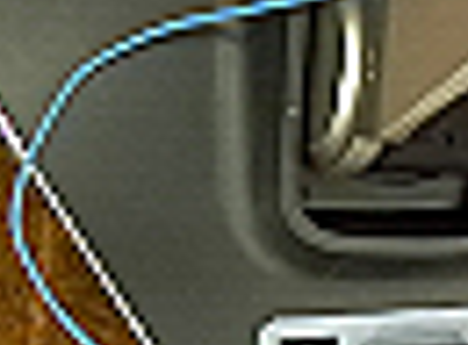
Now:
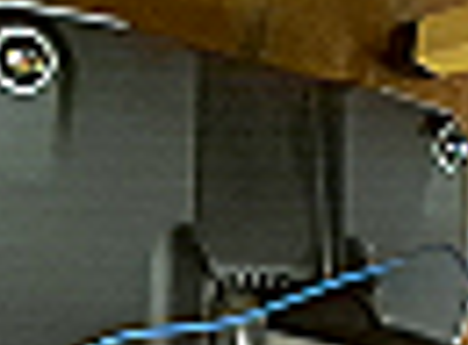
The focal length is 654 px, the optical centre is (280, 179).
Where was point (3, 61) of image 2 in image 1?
out of view
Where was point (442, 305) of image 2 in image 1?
out of view
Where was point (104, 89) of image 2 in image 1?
out of view
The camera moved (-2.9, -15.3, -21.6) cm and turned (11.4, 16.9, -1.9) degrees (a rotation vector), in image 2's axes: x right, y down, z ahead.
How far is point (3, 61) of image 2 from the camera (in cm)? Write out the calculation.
In image 1: out of view, so can't triangulate
Depth ~ 53.6 cm
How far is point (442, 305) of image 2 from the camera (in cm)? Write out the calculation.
In image 1: out of view, so can't triangulate
Depth ~ 82.2 cm
